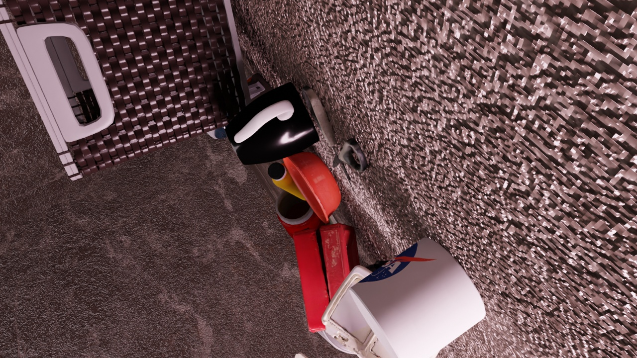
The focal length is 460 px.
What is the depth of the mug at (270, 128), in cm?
55.8
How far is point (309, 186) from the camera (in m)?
0.690
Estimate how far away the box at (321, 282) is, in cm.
72.4
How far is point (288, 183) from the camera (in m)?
0.797
